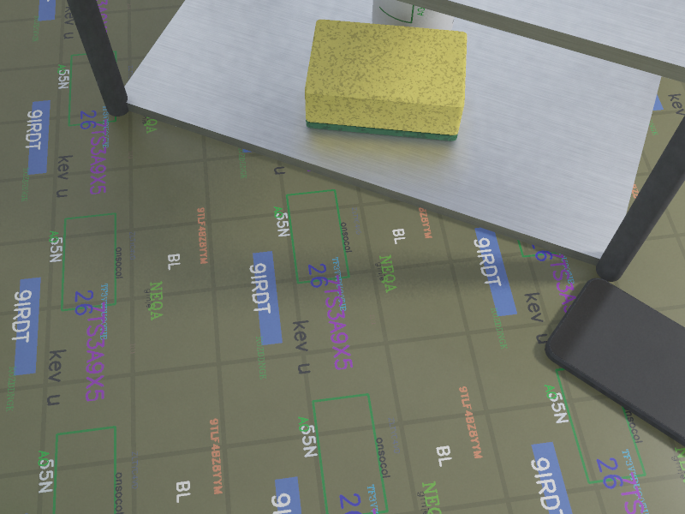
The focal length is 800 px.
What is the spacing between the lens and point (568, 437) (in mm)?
492

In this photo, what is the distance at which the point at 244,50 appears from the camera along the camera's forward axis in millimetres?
635

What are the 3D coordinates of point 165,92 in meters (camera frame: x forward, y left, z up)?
(0.613, 0.136, 0.126)

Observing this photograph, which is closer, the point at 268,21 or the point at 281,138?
the point at 281,138

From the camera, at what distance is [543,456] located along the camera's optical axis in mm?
486

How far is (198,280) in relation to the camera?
543 millimetres

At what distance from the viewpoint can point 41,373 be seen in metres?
0.508

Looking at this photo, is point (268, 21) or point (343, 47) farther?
point (268, 21)

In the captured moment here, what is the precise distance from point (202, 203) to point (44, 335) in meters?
0.140

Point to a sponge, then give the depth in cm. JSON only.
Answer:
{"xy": [386, 80], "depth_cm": 56.8}

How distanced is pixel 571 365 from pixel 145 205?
31.2 cm

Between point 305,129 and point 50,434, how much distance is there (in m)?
0.276

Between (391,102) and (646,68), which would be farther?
(391,102)

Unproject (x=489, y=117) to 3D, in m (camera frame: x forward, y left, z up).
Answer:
(0.605, -0.111, 0.105)

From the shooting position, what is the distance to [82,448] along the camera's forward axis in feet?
1.588

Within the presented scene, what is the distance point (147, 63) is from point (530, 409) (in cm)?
38.8

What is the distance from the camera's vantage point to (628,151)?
591mm

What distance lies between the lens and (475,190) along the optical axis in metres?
0.571
